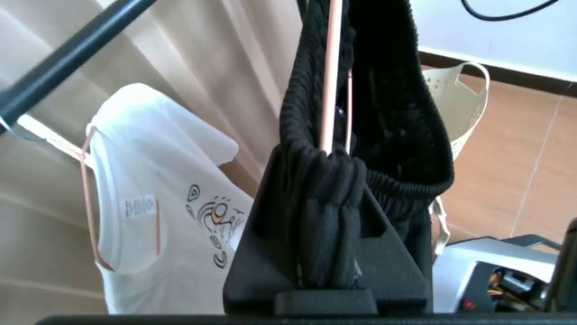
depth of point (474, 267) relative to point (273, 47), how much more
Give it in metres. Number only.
0.12
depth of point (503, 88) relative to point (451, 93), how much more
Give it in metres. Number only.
0.25
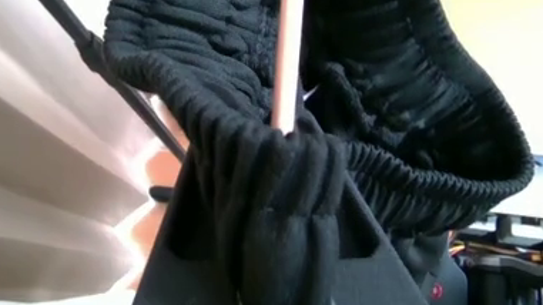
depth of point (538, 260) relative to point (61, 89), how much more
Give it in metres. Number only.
0.17
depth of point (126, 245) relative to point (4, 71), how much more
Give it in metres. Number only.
0.58
